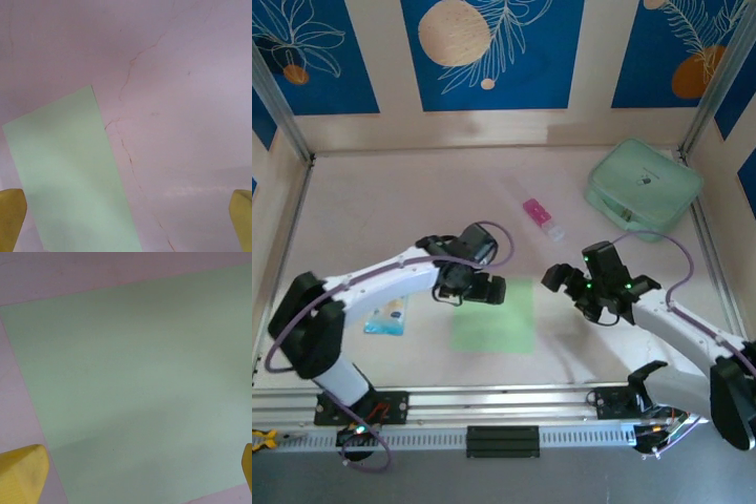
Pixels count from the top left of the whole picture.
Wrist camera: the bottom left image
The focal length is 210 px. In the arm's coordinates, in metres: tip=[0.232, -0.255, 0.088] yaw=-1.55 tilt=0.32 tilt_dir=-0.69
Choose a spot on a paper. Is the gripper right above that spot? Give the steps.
Paper: pixel (151, 383)
Going straight down, the gripper lands at: (125, 404)
Gap right in the image: about 0.021 m
Gap up in the image: about 0.016 m
Image right, in the arm's axes = (cos(yaw), sin(yaw)) = (cos(-1.55), sin(-1.55)) = (0.021, -1.000)
Image up, in the arm's axes = (-sin(yaw), cos(yaw)) = (1.000, 0.021)
Move = gap right * image right + gap up * image up = 0.021 * (0.021, -1.000) + 0.016 * (1.000, 0.021) = (0.016, -0.021) m
New position = tip + move = (0.232, -0.255) + (0.016, -0.021) = (0.248, -0.276) m
Length of the move = sqrt(0.016^2 + (-0.021)^2) = 0.026 m
Lined up (within 0.02 m)? 0.026 >= 0.02, so no
